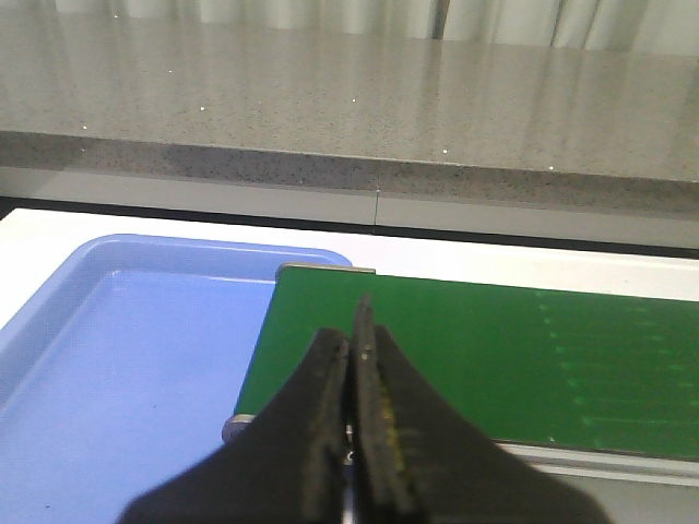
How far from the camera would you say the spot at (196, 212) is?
62.2 centimeters
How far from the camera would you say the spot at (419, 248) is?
59.2 centimeters
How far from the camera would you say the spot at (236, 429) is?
30.6 centimeters
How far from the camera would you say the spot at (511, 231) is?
60.5 centimeters
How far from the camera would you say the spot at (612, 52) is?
103.2 centimeters
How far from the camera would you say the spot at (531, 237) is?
60.6 centimeters
